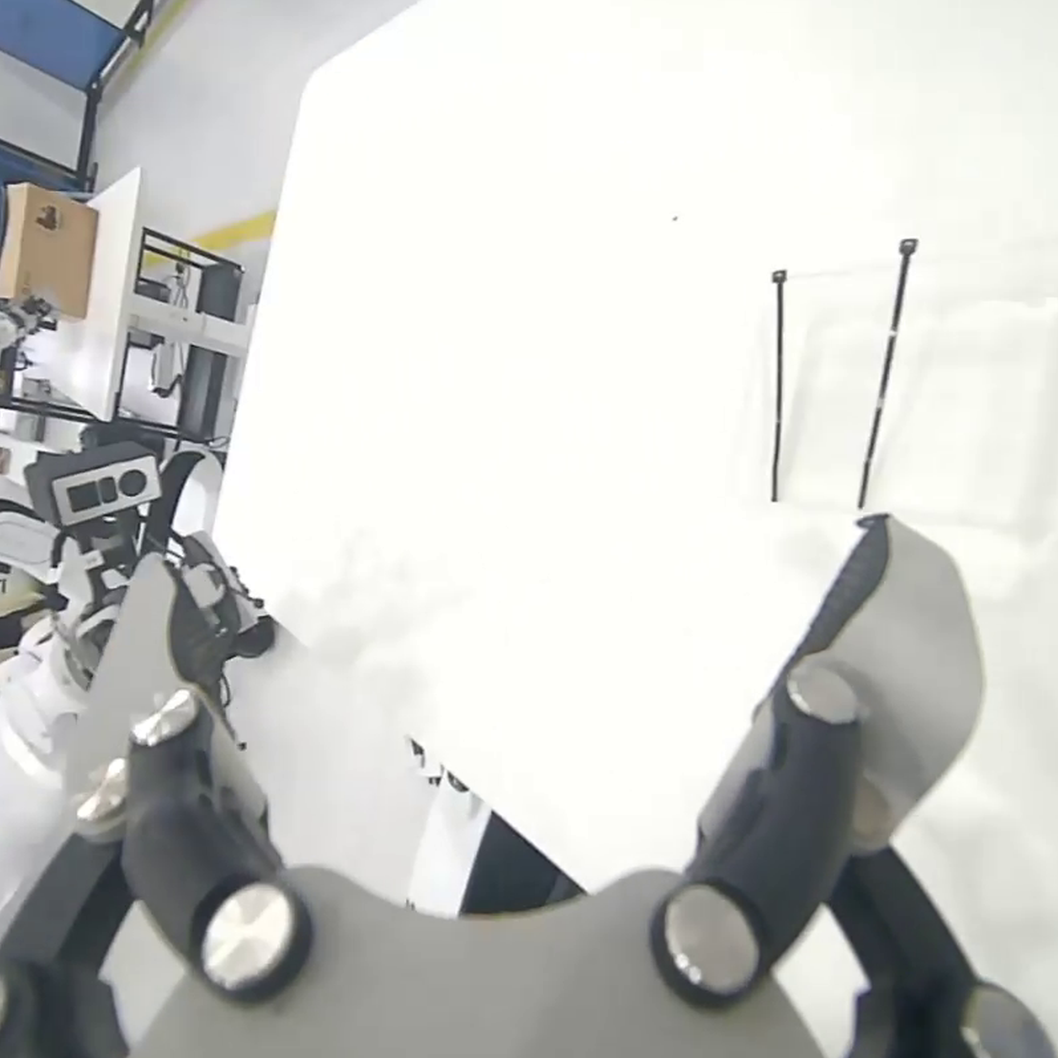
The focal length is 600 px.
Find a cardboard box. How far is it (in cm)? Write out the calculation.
Pixel: (51, 231)
Edge pixels: (1, 244), (92, 257)
Apparent size = √((92 - 1)² + (257 - 244)²) = 92 px
Real size ≈ 23.2 cm
Distance = focal length × real size / apparent size = 600 × 23.2 / 92 = 151.3 cm
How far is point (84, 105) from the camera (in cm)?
394.5
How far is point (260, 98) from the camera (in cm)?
224.1
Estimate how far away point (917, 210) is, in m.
0.243
